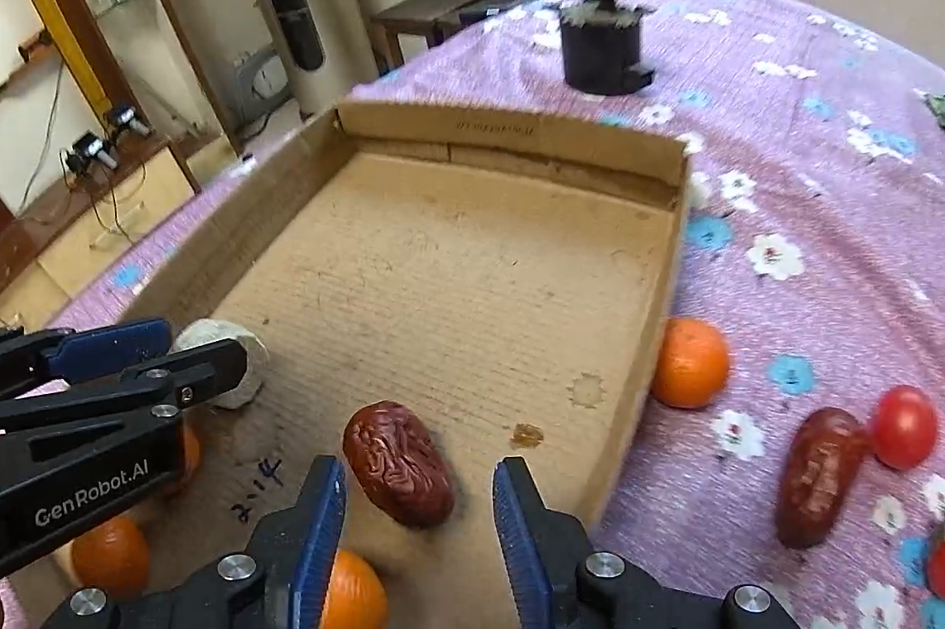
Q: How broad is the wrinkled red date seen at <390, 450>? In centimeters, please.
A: I'd say 2.7 centimeters.
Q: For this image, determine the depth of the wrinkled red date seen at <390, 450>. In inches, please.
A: It's 6.1 inches away.
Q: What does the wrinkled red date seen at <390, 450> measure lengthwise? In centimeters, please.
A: Best guess, 4.4 centimeters.
